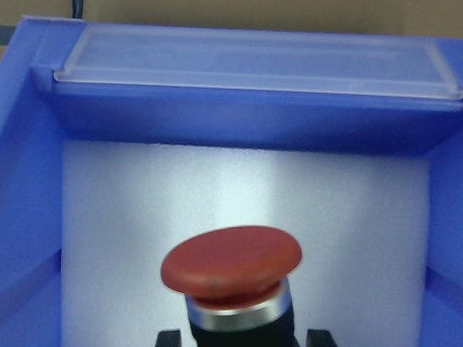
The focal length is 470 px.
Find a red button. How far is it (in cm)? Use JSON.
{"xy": [223, 267], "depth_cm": 13.0}
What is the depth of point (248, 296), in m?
0.130
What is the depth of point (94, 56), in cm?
18.8
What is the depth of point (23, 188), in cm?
18.0
